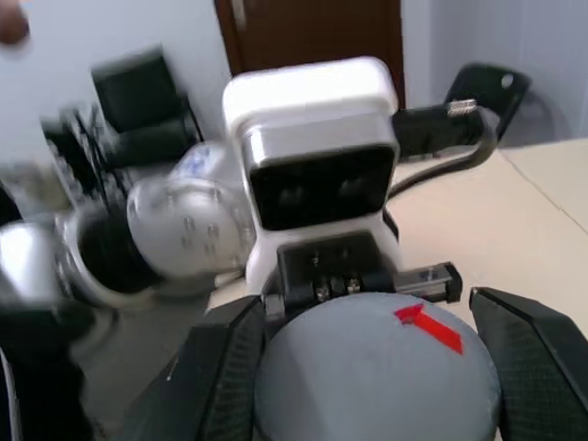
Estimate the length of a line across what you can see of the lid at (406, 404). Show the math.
Real span ≈ 4.4 cm
Edge pixels: (255, 404), (497, 404)
Span in pixels = 497 − 255 = 242 px
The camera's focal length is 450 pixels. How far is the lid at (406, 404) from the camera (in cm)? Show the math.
Depth = focal length × real span / span in pixels = 450 × 4.4 / 242 = 8.2 cm
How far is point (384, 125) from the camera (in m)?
0.124
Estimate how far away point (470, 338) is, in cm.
9.0
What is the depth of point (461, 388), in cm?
8.0
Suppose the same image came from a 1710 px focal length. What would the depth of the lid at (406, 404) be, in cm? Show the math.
Depth = focal length × real span / span in pixels = 1710 × 4.4 / 242 = 31.1 cm
